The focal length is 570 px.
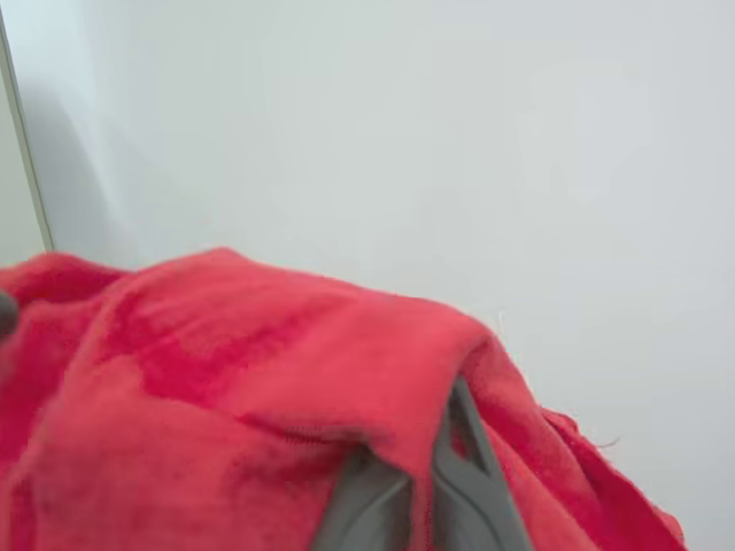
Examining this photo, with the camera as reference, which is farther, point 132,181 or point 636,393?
point 132,181

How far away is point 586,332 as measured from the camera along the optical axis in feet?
2.120

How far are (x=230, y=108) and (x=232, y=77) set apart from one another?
0.040 meters

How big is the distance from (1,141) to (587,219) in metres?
0.761

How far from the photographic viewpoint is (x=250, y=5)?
770 mm

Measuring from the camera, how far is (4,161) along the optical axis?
0.788 metres

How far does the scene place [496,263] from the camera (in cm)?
68.4

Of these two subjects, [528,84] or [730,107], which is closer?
[730,107]

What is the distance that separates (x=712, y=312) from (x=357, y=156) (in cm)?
46.4

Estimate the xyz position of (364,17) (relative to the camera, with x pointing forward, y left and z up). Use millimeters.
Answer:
(698, 2, 298)

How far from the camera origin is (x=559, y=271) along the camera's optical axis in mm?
646

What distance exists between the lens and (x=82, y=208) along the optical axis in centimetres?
104.7

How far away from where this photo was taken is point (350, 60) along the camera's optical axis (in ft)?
2.365

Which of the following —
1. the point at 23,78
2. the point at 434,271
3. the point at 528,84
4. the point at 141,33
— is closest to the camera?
the point at 528,84

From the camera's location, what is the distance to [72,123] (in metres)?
0.995

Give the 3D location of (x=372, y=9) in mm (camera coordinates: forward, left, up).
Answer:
(690, -7, 304)

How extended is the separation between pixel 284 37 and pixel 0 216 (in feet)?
1.358

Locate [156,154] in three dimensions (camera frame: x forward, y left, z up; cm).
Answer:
(92.3, 32.0, 18.2)

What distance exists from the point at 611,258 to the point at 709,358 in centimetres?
15.7

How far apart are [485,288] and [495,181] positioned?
13.0cm

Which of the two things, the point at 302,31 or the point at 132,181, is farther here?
the point at 132,181

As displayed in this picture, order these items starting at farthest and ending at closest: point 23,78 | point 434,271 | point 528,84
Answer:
1. point 23,78
2. point 434,271
3. point 528,84

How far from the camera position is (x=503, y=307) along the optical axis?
69.3cm
